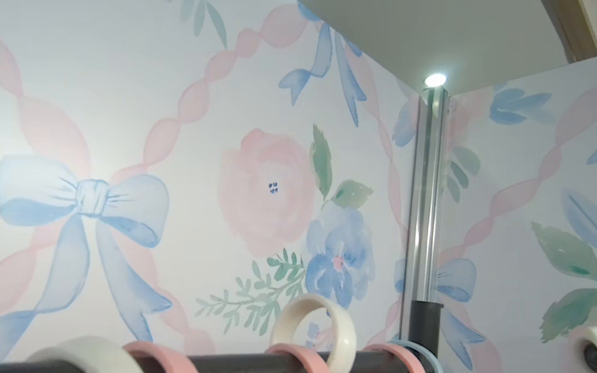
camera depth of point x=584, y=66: 24 inches
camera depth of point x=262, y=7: 19 inches
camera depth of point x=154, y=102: 14 inches
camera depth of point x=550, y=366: 22 inches
